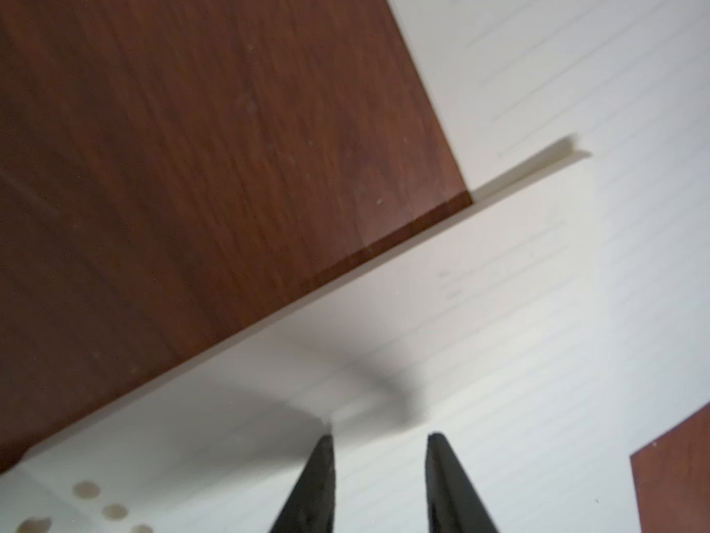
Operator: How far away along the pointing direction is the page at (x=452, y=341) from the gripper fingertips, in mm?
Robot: 16 millimeters
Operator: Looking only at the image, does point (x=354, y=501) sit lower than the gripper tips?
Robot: Yes
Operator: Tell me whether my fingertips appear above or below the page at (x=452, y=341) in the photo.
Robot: Below
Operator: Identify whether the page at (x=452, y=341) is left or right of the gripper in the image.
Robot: Right
